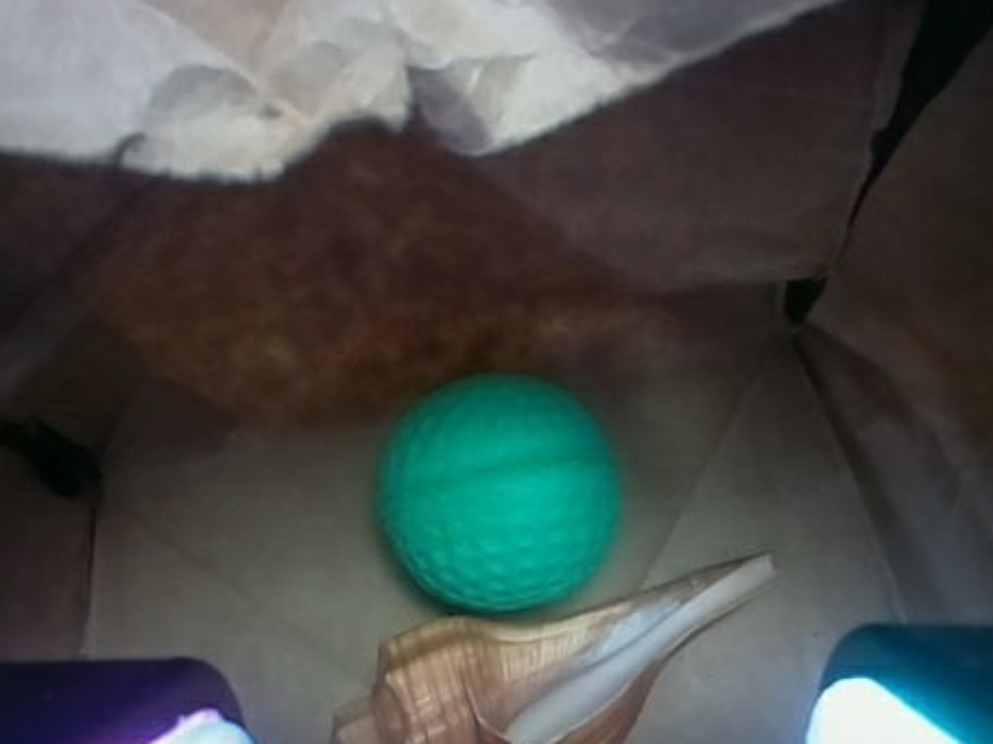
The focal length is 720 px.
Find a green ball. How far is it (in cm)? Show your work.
Pixel: (500, 492)
Opposite edges: (376, 494), (620, 494)
Span in the image = 620 - 376 = 244 px
True span ≈ 4.0 cm
Distance = focal length * true span / span in the image = 720 * 4.0 / 244 = 11.8 cm
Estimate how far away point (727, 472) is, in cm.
14.3
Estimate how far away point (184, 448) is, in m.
0.15
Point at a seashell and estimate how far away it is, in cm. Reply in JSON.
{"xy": [533, 708], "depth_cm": 10.5}
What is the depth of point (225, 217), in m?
0.12
